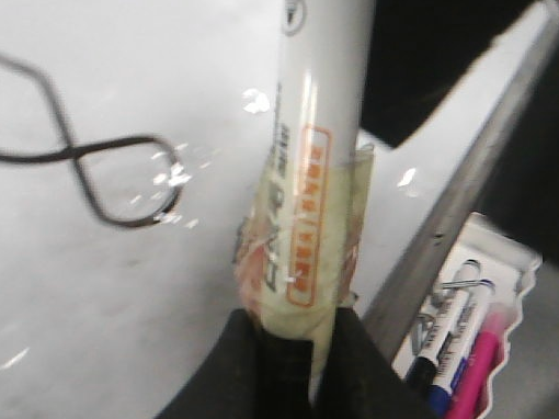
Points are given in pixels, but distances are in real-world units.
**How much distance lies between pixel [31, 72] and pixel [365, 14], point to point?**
Close to 11 cm.

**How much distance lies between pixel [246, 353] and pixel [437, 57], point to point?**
Close to 6 cm.

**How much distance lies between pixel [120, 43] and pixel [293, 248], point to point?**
Close to 12 cm.

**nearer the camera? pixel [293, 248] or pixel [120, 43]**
Closer: pixel [293, 248]

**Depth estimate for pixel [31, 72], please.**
Depth: 16 cm.

